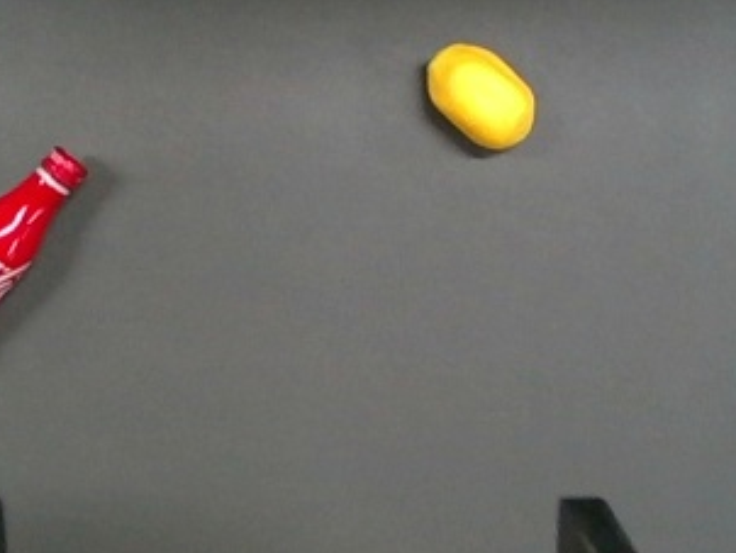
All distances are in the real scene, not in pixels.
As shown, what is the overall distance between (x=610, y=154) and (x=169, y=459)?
382 millimetres

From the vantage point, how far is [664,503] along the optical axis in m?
0.703

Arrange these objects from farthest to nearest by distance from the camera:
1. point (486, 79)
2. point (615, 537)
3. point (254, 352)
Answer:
point (254, 352) > point (486, 79) > point (615, 537)

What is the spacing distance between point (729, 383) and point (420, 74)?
31.8 centimetres

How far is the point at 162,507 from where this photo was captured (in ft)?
2.201

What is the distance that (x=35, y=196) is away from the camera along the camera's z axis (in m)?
0.613

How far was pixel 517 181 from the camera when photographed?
67.5 cm

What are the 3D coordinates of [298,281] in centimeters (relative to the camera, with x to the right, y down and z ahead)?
(-4.9, 0.2, 66.7)

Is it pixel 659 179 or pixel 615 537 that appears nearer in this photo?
pixel 615 537

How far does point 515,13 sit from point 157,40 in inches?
10.09

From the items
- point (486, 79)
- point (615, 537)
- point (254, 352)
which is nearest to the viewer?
point (615, 537)

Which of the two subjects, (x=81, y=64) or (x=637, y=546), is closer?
(x=81, y=64)

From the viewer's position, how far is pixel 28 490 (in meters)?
0.662

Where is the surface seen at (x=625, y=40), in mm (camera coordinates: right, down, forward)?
(186, -172, 674)

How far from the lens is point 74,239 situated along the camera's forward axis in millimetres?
651

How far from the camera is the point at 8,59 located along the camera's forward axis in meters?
0.637

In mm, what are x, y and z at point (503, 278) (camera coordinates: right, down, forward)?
(96, 1, 680)

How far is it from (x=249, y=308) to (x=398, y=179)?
13.9 cm

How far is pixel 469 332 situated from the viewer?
0.680 metres

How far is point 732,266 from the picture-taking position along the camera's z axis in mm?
694

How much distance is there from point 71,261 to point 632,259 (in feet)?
1.311

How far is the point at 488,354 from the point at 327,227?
0.480 feet
